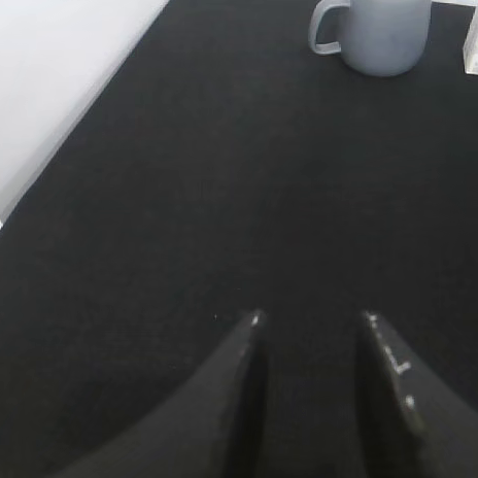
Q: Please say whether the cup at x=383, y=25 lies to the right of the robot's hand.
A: yes
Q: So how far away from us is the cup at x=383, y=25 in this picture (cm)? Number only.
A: 46.5
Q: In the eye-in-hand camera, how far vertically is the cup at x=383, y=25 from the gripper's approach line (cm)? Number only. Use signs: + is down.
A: -7.0
